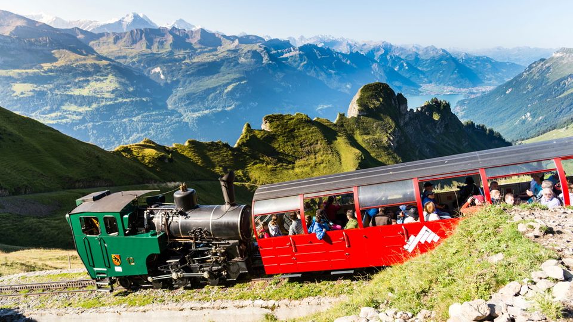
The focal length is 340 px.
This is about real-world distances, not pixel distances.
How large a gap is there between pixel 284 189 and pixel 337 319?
7079 millimetres

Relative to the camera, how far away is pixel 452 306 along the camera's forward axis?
6.81 metres

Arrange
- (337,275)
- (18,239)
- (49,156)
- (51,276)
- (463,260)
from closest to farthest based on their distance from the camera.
1. (463,260)
2. (337,275)
3. (51,276)
4. (18,239)
5. (49,156)

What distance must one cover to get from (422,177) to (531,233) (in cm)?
435

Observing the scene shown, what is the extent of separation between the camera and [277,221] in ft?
50.0

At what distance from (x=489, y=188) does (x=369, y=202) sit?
4307mm

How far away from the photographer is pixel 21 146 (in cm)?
6769

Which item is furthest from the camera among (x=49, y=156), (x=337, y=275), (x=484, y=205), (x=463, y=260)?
(x=49, y=156)

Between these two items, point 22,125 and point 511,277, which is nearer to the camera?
point 511,277

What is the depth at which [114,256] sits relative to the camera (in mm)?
16578

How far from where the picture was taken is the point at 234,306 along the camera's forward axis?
45.8 feet

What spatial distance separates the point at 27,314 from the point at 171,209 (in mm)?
8929

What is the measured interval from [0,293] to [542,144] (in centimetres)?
2892

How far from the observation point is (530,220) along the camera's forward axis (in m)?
9.47

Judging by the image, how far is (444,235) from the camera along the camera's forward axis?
12562mm

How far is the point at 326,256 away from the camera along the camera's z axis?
46.7ft

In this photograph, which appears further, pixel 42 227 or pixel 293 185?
pixel 42 227

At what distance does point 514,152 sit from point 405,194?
169 inches

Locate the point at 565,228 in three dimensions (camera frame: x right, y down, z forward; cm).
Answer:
(731, 176, 902)

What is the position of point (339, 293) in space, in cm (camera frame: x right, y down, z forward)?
(200, 504, 1306)

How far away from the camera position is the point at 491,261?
27.2 feet

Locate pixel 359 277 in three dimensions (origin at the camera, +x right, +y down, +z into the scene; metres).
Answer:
(2.95, 4.75, 14.02)

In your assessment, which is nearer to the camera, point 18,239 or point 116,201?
point 116,201
